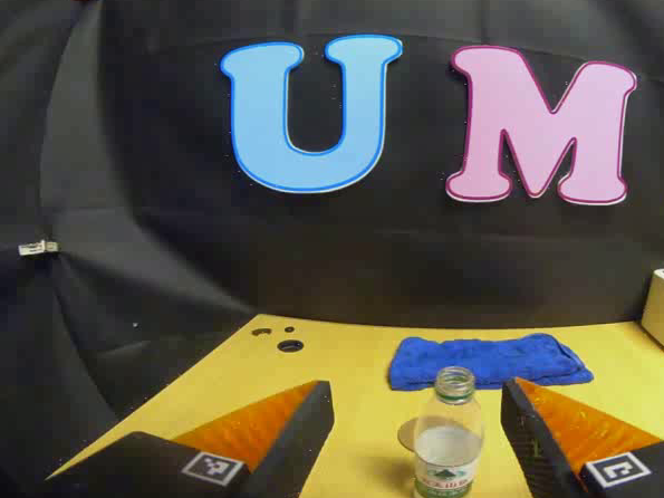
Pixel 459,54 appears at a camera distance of 18.9 inches.
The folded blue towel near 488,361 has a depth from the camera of 20.6 inches.
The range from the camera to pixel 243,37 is 21.8 inches.
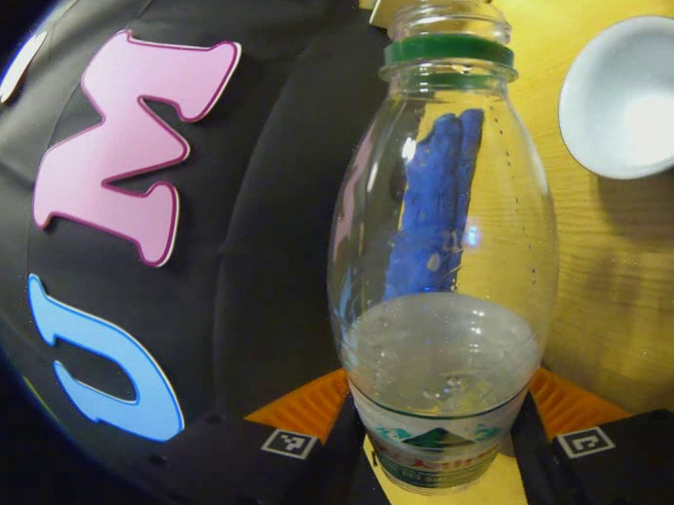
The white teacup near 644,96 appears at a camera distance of 3.5 inches.
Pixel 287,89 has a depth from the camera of 14.4 inches.
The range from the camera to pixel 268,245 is 15.6 inches.
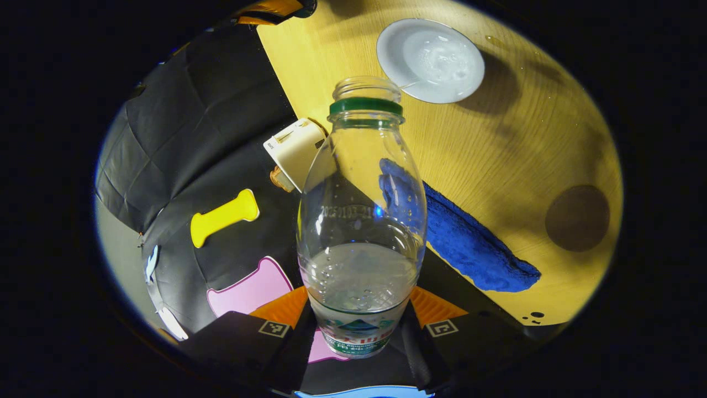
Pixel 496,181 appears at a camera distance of 6.7 inches.
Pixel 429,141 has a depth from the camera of 9.2 inches.
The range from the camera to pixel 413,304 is 3.6 inches.
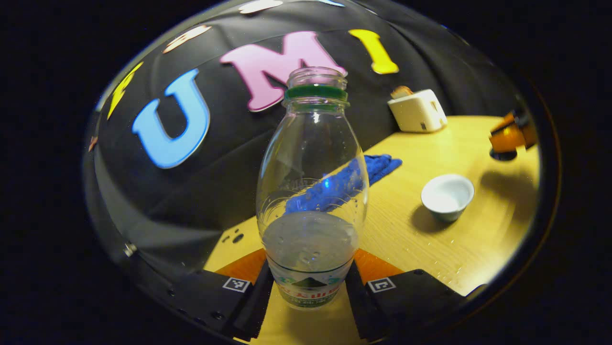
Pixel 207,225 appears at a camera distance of 17.9 inches.
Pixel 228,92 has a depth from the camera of 13.3 inches.
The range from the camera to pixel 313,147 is 2.8 inches.
